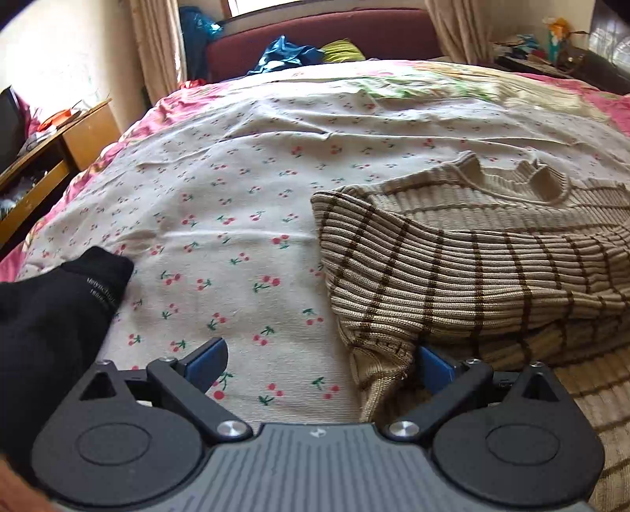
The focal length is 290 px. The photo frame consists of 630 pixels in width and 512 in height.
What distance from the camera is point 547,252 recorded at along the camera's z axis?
148mm

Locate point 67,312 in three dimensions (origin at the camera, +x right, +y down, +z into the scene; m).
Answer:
(-0.177, 0.027, 0.151)

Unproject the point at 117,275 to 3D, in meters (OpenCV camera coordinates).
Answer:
(-0.161, 0.001, 0.198)

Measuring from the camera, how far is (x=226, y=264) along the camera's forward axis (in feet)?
0.684

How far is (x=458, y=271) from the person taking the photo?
0.515 ft

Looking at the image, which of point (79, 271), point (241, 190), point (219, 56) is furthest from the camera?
point (219, 56)

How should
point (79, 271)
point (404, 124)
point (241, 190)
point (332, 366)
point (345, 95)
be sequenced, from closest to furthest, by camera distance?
point (332, 366), point (79, 271), point (241, 190), point (404, 124), point (345, 95)

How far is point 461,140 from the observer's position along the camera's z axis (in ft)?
0.960

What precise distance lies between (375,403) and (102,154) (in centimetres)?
89.5

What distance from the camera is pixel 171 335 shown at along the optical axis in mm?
175

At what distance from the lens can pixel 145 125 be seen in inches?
26.86

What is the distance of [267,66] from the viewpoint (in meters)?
1.396

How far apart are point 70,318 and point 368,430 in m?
0.206

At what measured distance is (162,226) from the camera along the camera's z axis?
241 mm

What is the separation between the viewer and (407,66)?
683 millimetres

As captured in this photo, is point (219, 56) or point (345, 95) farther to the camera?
point (219, 56)

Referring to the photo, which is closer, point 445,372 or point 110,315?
point 445,372

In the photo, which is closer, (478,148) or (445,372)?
(445,372)

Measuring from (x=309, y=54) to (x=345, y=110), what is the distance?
1.448 metres

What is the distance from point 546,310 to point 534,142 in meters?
0.324

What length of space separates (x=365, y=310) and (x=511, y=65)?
1759 millimetres

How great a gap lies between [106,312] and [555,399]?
262 mm

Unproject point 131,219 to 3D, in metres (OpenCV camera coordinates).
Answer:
(-0.198, -0.058, 0.265)
